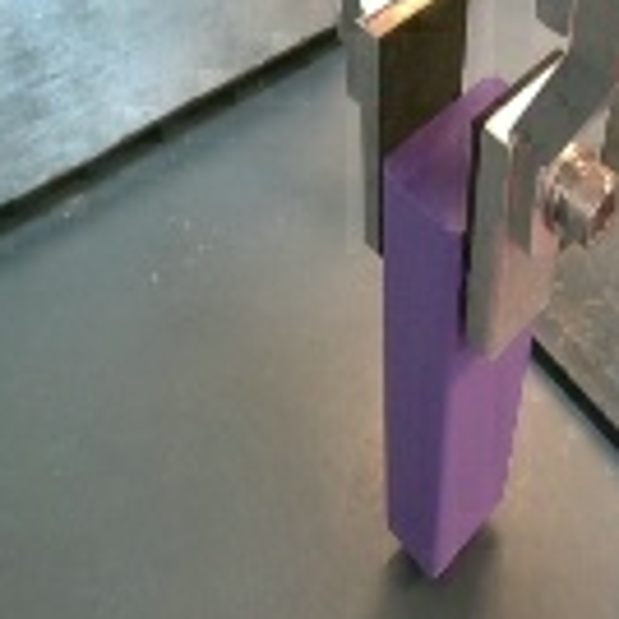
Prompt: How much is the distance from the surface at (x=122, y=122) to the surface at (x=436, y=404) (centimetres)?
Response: 20.7

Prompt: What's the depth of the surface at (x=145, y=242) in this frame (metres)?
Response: 0.302

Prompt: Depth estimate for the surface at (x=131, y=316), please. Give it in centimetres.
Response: 28.1

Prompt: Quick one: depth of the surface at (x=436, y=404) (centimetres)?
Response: 16.3

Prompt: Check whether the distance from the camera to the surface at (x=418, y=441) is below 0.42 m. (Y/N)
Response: Y

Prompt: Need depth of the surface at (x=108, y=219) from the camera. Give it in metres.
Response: 0.313

